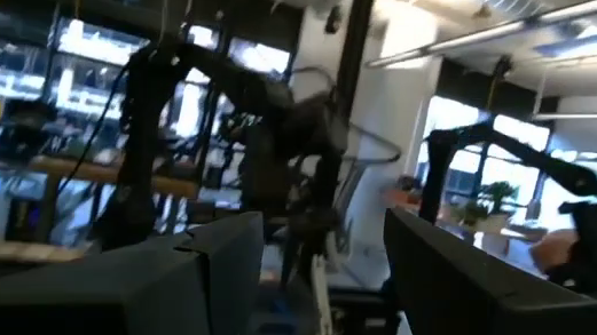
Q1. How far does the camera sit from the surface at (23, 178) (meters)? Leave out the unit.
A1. 3.23

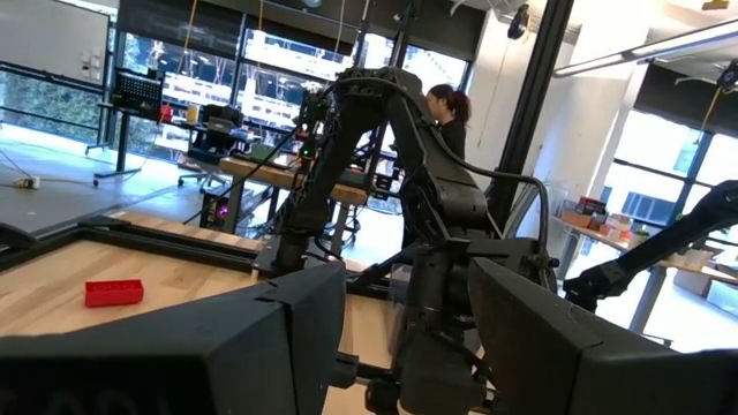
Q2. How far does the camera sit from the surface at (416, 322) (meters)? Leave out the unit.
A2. 0.32

